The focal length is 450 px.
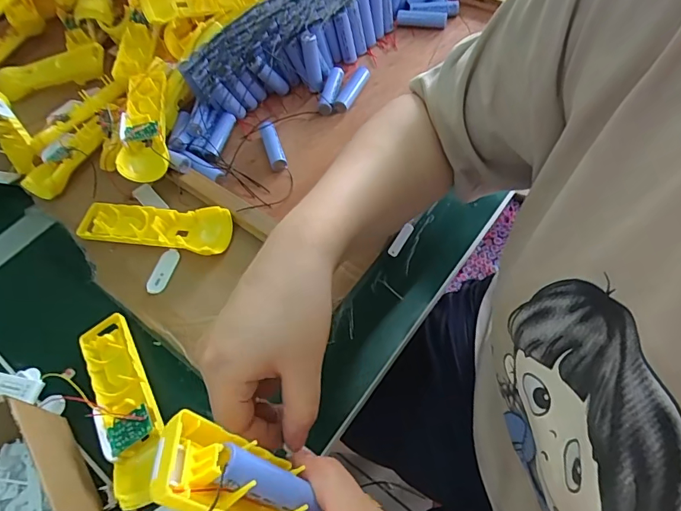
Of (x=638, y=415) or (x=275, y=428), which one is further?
(x=275, y=428)

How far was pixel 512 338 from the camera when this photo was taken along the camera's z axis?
0.29 metres

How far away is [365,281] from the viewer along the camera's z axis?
16.94 inches

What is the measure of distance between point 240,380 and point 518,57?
0.825 ft

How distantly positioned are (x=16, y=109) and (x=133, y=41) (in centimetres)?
22.4

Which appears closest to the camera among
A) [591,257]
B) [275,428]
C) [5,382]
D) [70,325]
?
[591,257]

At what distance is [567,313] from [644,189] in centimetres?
7.8

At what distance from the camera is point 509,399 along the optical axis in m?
0.32

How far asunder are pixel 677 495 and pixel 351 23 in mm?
542

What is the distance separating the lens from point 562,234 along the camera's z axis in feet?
0.83

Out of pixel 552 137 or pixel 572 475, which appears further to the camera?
pixel 552 137

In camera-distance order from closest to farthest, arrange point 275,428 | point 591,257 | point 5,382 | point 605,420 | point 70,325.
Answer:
point 605,420 → point 591,257 → point 275,428 → point 5,382 → point 70,325

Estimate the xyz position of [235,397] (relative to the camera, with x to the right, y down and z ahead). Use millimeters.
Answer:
(-58, 78, 243)

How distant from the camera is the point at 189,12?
23.83 inches

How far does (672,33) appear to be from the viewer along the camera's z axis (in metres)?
0.19

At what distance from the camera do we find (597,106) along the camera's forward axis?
0.758ft

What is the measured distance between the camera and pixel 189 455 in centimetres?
21.3

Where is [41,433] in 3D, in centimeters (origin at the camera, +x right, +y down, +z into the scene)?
(-22.3, 13.3, 33.2)

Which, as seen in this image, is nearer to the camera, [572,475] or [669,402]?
[669,402]

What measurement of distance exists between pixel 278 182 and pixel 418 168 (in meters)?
0.19

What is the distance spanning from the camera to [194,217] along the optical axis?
18.11 inches

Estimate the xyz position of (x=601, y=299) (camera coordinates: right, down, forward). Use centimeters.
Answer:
(13.6, 2.3, 23.2)

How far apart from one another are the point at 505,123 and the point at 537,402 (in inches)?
7.13
